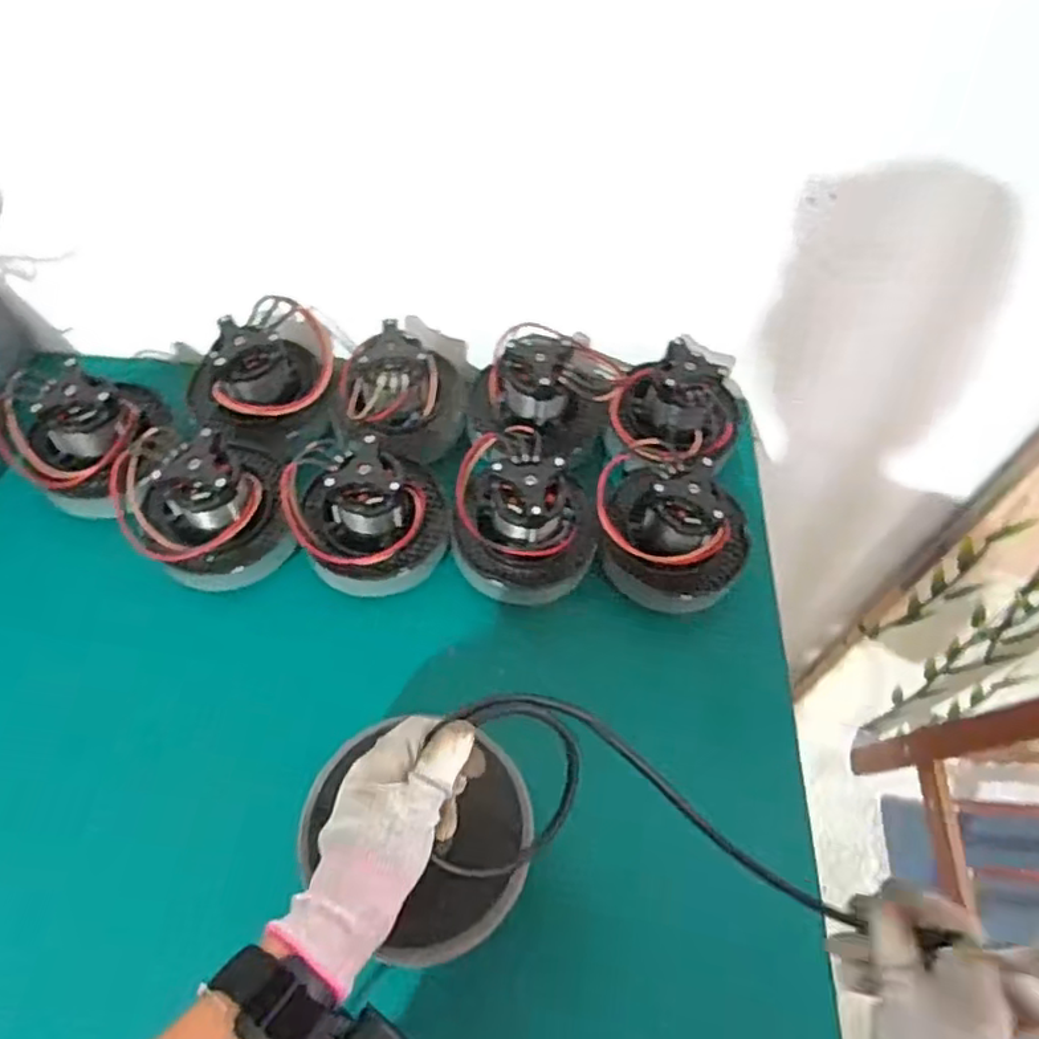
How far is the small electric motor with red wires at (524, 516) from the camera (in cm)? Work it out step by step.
Edges: (521, 426), (521, 606)
True size ≈ 15.2 cm
Size in the image = 606 − 426 = 180 px
Focal length ≈ 770 px
Distance = focal length × true size ÷ size in the image = 770 × 15.2 ÷ 180 = 65.0 cm
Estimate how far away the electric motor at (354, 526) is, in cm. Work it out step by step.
Edges: (283, 514), (447, 514)
True size ≈ 13.8 cm
Size in the image = 447 − 283 = 164 px
Distance = focal length × true size ÷ size in the image = 770 × 13.8 ÷ 164 = 64.8 cm
